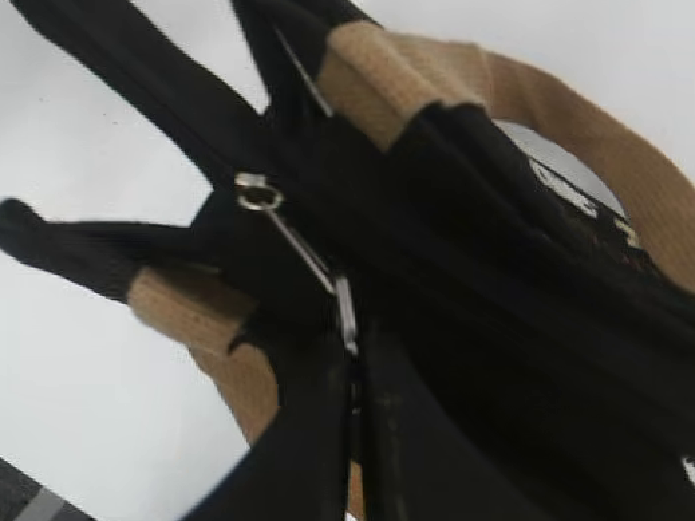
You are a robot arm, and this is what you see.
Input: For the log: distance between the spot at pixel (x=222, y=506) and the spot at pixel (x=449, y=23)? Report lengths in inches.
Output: 11.9 inches
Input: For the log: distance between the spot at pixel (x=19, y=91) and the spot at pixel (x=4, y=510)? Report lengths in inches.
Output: 47.0 inches
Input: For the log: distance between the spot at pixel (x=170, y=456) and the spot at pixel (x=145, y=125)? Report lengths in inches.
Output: 6.6 inches
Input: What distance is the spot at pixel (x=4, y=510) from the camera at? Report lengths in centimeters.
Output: 128.2 centimeters
